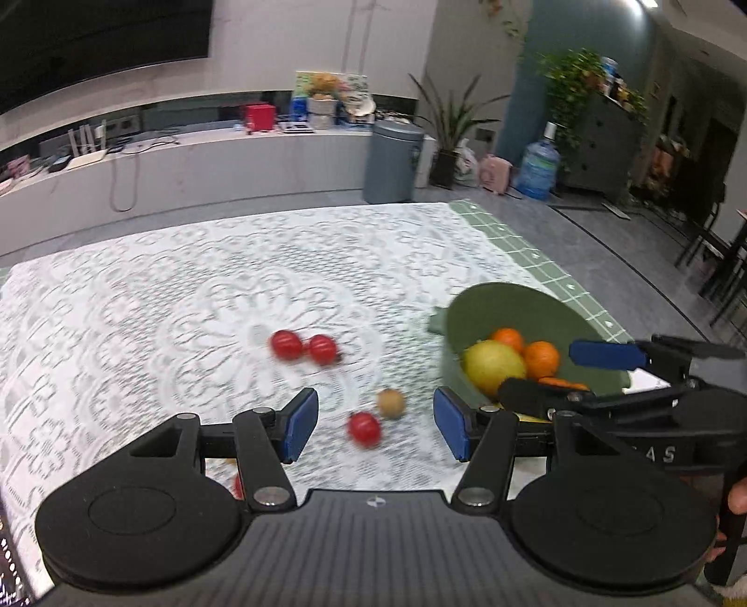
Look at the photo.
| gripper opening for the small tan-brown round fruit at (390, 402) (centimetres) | 2.6 |
